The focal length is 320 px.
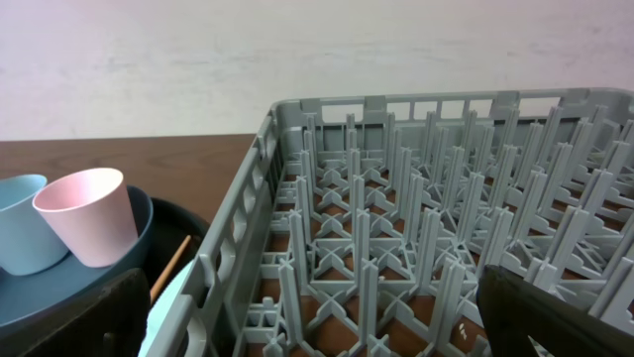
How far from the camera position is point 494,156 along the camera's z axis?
43.6 cm

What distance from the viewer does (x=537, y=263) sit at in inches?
10.06

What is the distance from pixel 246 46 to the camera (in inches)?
21.52

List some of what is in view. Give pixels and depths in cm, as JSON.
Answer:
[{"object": "dishwasher rack", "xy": [327, 110], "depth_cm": 49.3}, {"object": "pale wall", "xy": [199, 59], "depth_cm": 56.4}]

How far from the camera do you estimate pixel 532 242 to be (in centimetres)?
31.0

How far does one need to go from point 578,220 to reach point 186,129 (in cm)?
61.4

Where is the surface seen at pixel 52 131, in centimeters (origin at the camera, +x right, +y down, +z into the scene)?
(-54.0, -9.5, 65.8)

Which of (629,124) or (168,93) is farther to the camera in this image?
(168,93)

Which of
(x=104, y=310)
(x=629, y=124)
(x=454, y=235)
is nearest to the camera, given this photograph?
(x=104, y=310)

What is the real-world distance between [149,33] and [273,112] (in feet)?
1.010

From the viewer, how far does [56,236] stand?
322 mm

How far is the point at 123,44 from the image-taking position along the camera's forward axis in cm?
56.0

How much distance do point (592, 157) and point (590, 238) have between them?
0.564 ft

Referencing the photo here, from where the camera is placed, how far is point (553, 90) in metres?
0.420

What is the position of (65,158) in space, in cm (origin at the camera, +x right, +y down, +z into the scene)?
(-45.5, -3.5, 58.4)

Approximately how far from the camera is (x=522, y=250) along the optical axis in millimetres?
302

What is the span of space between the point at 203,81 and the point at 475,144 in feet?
1.522

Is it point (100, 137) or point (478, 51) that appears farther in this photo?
point (100, 137)
